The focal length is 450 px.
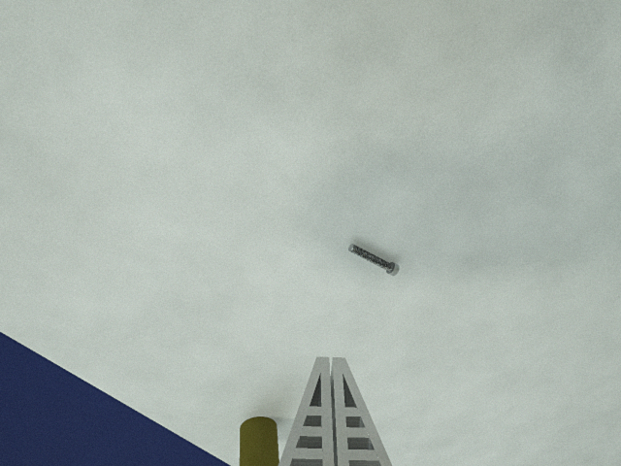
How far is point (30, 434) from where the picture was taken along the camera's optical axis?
1579 millimetres

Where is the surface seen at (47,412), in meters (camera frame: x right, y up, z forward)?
(-0.898, -0.610, 1.524)

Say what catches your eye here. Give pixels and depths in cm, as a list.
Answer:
- bolt (375, 259): 21.2 cm

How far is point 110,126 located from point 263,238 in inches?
3.03

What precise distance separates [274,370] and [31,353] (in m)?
1.419

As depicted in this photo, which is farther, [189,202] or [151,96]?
[189,202]

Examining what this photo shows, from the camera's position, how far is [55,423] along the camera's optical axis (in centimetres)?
156.3

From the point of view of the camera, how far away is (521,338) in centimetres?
26.5

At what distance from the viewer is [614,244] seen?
23.2cm

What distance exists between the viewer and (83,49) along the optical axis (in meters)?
0.151

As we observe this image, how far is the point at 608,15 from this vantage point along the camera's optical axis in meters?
0.166

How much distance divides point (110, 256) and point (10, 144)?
5.9 cm

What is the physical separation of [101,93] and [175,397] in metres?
0.174

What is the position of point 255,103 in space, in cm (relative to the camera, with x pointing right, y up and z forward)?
(-2.1, 4.9, 16.8)

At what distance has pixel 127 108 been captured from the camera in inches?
6.45

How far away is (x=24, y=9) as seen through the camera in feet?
0.468

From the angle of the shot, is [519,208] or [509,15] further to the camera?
[519,208]

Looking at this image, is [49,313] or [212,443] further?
[212,443]
